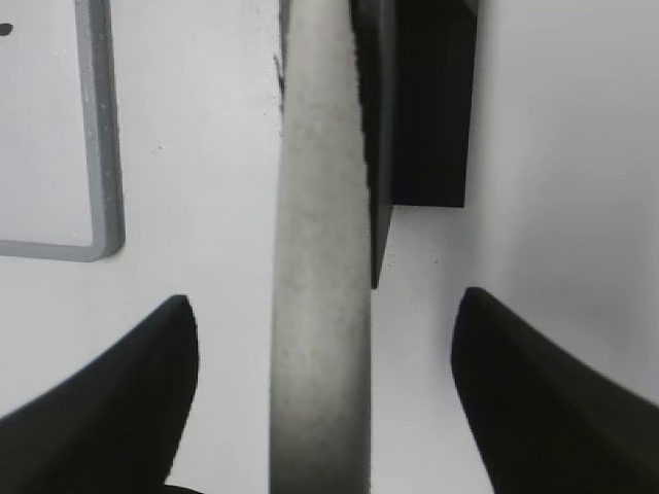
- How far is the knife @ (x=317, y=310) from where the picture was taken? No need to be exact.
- 0.09 metres
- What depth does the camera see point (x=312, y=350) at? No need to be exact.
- 0.09 metres
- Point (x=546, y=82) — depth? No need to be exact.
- 0.20 metres
